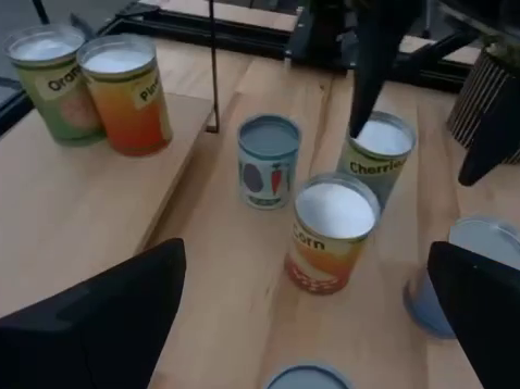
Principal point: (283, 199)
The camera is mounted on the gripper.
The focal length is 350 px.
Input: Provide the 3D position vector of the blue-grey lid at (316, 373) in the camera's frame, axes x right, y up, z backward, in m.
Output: (0.021, -0.111, -0.222)
